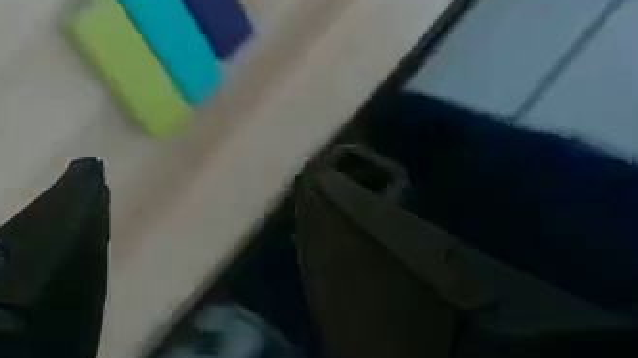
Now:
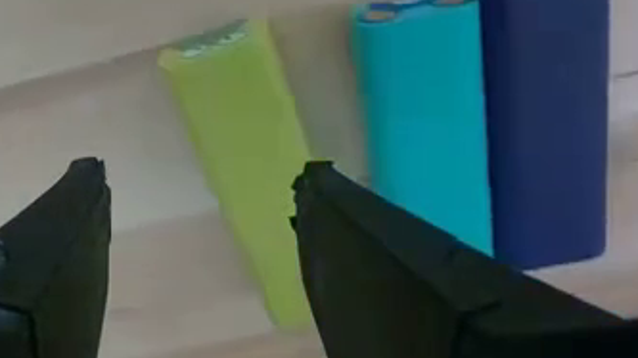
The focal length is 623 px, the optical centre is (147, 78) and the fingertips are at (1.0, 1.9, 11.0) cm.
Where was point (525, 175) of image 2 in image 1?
[211, 19]
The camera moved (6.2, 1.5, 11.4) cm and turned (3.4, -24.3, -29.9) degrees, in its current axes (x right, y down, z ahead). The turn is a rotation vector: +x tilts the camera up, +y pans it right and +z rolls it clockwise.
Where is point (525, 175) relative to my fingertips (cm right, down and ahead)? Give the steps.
In image 1: (211, 19)
Lens distortion: small, but the point shifts too little to triangulate reliably
Estimated depth ≈ 13.7 cm
Right of the camera = (x - centre x) · depth / focal length = (525 - 147) · 13.7 / 623 = 8.3 cm
Down from the camera = (y - centre y) · depth / focal length = (175 - 78) · 13.7 / 623 = 2.1 cm
Offset = (right, down, depth) - fingertips = (8.3, 2.1, 13.7) - (1.0, 1.9, 11.0) = (7.3, 0.2, 2.7) cm
Between the fingers? no
